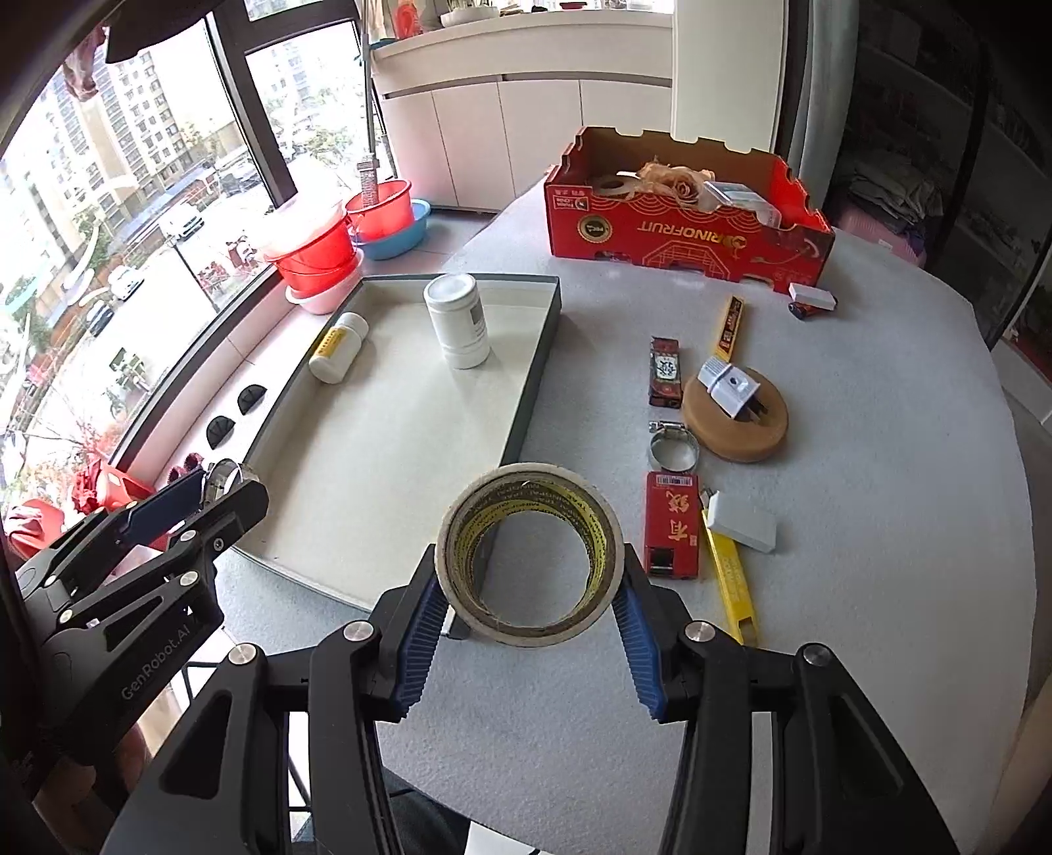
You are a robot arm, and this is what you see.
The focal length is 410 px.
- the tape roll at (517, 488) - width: 46 millimeters.
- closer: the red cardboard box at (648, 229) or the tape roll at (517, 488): The tape roll.
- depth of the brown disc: 247 millimeters.
